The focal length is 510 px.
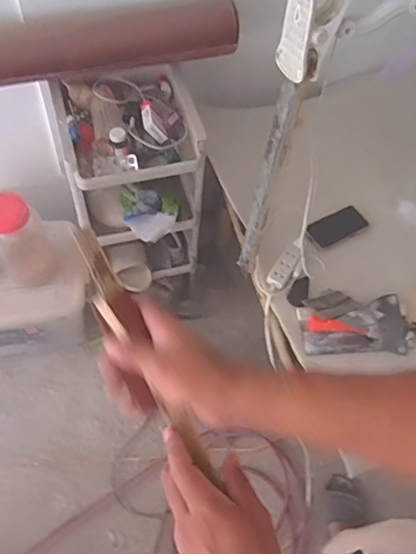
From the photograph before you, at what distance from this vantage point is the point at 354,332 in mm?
1134

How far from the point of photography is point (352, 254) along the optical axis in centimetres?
127.2

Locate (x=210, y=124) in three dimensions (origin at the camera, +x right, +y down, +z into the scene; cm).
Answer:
(0.4, -41.2, 140.6)

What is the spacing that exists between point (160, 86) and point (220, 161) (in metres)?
0.264

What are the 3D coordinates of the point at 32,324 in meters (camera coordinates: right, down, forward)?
(-0.526, 0.144, 1.490)

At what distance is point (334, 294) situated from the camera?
46.96 inches

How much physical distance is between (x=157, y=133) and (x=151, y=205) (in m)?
0.226

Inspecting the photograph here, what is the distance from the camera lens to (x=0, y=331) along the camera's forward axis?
1.476 metres

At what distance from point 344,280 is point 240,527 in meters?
0.928

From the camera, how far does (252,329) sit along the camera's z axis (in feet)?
5.452

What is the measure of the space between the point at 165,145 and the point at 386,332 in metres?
0.648

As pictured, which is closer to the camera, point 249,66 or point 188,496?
point 188,496

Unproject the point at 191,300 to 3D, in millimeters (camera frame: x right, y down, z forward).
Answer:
(-56, 82, 1713)

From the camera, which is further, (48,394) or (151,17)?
(48,394)

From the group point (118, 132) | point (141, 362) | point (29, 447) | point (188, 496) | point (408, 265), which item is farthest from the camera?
point (29, 447)

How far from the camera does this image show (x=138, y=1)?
1.212 meters

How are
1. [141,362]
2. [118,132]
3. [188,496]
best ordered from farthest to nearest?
[118,132] > [141,362] > [188,496]

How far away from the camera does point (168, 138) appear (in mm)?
1164

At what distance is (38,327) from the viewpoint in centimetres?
149.1

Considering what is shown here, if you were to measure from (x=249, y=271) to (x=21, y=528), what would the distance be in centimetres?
94.5

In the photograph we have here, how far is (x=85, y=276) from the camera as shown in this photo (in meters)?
1.506

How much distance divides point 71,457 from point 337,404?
1239 mm

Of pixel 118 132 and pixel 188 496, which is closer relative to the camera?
pixel 188 496
